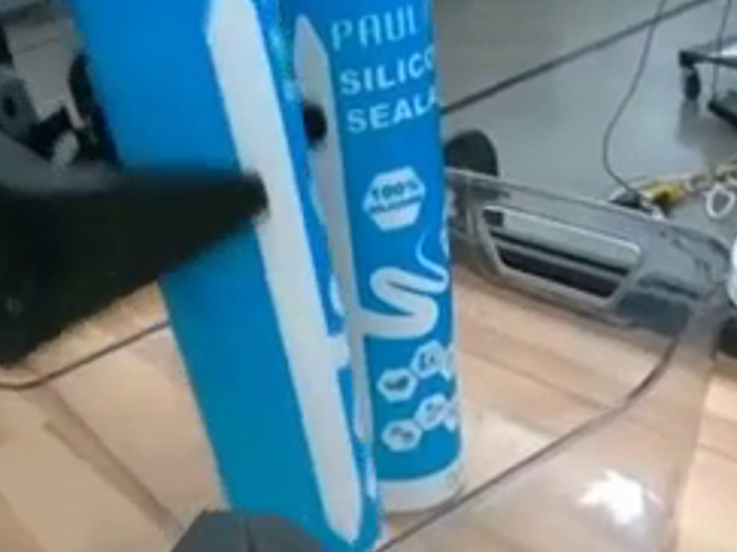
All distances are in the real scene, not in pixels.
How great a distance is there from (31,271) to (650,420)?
19.3cm

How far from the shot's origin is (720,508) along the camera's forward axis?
385mm

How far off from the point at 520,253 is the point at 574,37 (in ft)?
12.323

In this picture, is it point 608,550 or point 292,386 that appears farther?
point 608,550

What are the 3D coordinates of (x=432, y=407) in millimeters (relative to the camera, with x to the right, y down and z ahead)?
(22, 49, 376)

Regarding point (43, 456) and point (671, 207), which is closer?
point (43, 456)

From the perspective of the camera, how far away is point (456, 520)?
10.73 inches

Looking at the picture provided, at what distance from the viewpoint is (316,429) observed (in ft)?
0.898

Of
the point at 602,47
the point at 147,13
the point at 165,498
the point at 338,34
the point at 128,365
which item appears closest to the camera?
the point at 147,13

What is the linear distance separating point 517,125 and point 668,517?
2.986 m

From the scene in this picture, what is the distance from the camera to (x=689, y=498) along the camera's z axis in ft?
1.279

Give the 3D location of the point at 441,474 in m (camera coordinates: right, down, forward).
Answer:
(0.027, 0.077, 0.391)

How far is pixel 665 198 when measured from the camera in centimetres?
268.4

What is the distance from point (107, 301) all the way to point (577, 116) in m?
3.151

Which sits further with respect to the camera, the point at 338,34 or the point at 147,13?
the point at 338,34

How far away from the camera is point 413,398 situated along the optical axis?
0.370m

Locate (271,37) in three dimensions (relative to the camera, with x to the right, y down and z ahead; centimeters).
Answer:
(-2.4, -5.5, 23.7)

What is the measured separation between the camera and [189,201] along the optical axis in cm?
23.4

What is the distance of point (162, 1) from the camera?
0.222 meters

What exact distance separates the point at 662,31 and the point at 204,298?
3.897m

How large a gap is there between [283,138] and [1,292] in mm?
80

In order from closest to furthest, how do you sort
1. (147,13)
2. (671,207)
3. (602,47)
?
(147,13) → (671,207) → (602,47)

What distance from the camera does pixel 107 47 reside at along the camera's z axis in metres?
0.228
